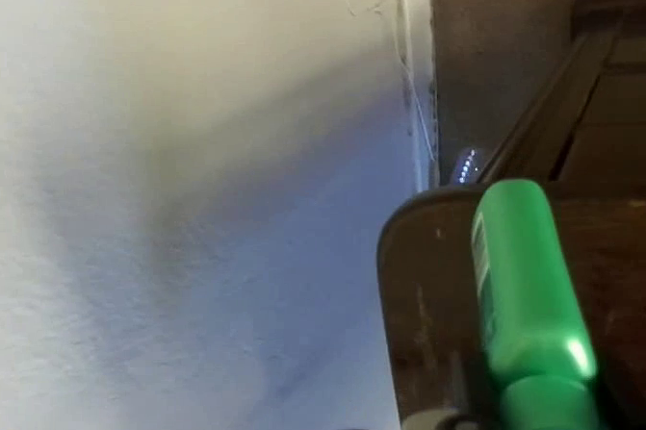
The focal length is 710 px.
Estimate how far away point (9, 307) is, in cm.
40.0
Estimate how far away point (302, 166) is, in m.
0.704
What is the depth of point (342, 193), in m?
0.793
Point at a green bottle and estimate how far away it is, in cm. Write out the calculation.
Location: (533, 328)
Endpoints: (484, 349), (586, 328)
Span in pixels = sqrt((586 - 484)^2 + (349 - 328)^2) = 104 px
Real span ≈ 2.4 cm
Depth = focal length * real span / span in pixels = 710 * 2.4 / 104 = 16.4 cm
